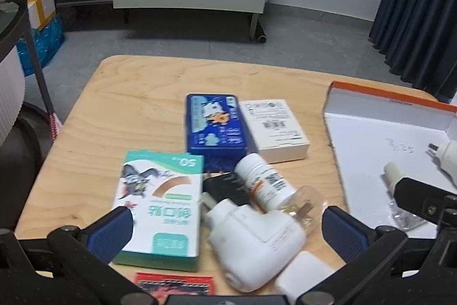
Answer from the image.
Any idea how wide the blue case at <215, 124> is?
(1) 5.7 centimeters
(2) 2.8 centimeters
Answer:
1
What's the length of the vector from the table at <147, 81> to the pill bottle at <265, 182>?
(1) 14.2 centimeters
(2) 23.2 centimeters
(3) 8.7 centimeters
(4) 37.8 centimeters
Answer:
2
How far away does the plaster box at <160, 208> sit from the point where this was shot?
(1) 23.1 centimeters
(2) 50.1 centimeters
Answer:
1
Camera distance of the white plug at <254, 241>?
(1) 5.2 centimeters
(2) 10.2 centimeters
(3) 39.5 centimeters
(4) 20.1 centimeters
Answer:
4
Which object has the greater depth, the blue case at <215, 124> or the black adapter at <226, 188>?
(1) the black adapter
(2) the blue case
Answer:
2
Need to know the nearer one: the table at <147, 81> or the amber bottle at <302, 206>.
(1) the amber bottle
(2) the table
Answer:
1
